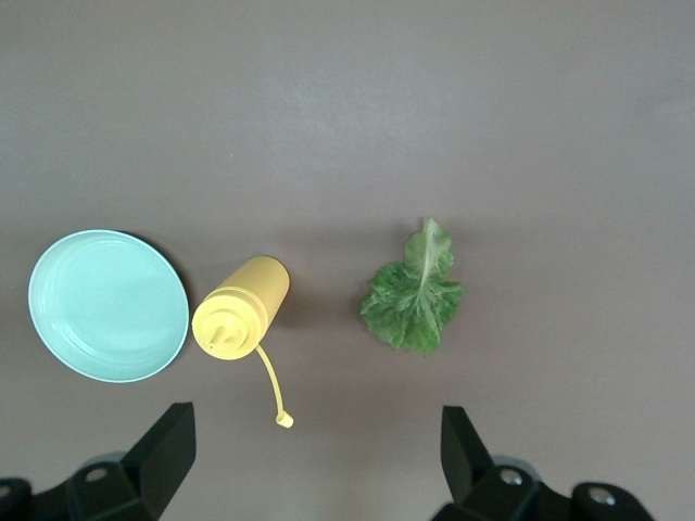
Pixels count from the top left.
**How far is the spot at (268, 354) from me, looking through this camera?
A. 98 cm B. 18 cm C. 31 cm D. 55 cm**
D

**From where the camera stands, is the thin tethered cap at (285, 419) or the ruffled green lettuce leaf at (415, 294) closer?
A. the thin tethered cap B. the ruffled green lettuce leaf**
A

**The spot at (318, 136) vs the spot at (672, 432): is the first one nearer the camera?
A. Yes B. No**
A

